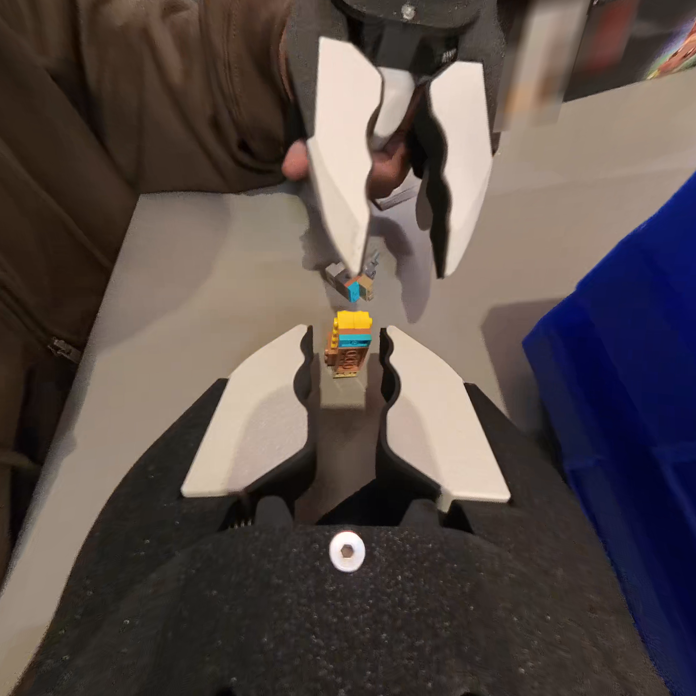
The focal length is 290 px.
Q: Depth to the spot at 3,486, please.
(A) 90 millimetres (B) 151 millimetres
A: (B)
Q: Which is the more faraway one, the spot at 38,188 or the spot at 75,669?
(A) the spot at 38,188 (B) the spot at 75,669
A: (A)
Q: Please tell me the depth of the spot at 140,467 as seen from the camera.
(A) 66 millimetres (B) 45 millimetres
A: (A)
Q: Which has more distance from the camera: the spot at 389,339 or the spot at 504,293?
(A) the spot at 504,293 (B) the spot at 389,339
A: (A)
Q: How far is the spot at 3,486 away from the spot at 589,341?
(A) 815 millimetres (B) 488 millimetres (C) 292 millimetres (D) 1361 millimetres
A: (C)
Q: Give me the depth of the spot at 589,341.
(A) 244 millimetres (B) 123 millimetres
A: (B)
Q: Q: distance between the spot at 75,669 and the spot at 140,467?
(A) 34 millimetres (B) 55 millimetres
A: (A)
